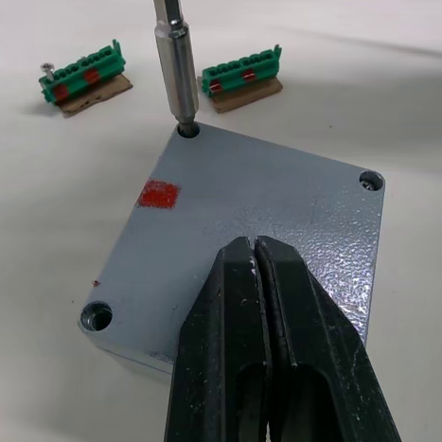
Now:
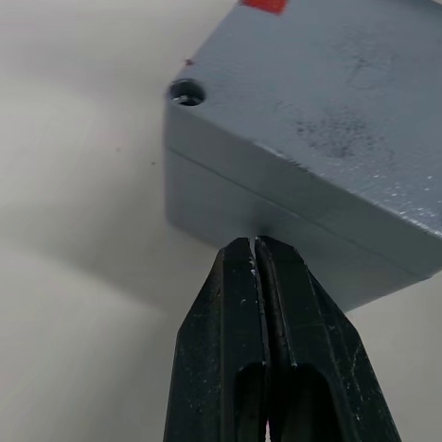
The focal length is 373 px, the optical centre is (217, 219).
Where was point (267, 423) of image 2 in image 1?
on the gripper
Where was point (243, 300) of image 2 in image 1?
on the gripper
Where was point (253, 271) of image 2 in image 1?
on the gripper
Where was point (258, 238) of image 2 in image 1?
on the gripper
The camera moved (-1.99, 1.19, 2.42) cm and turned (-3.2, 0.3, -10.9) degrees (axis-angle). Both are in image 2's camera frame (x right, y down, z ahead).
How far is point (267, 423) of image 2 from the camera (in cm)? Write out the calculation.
Match in image 1: it moves with the camera, so can't triangulate
Depth ≈ 6.4 cm
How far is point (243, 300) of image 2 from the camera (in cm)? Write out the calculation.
Match in image 1: it moves with the camera, so can't triangulate
Depth ≈ 6.8 cm
